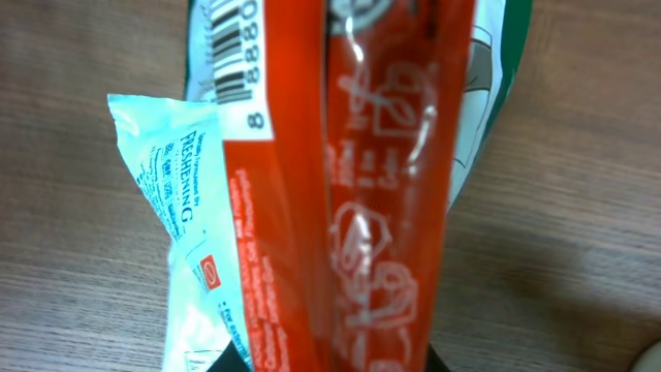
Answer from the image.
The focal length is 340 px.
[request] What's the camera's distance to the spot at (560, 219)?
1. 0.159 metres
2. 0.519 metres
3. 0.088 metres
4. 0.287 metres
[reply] 1
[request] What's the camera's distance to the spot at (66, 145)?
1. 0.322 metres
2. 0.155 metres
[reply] 2
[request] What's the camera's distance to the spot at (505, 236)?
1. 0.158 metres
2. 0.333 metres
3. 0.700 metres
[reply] 1
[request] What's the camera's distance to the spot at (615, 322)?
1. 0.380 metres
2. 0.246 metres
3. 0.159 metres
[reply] 3
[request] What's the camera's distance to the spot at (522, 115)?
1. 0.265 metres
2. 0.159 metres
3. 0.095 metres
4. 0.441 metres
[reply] 2
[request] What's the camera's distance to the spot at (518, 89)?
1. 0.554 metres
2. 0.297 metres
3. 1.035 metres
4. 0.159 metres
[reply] 4
